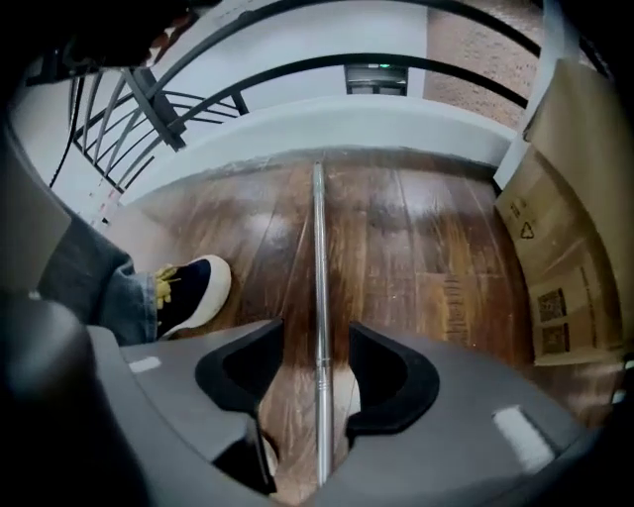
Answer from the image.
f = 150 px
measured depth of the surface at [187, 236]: 26cm
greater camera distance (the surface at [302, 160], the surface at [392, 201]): the surface at [302, 160]
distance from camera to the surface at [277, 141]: 33cm
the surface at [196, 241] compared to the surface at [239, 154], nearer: the surface at [196, 241]
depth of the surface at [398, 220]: 20cm
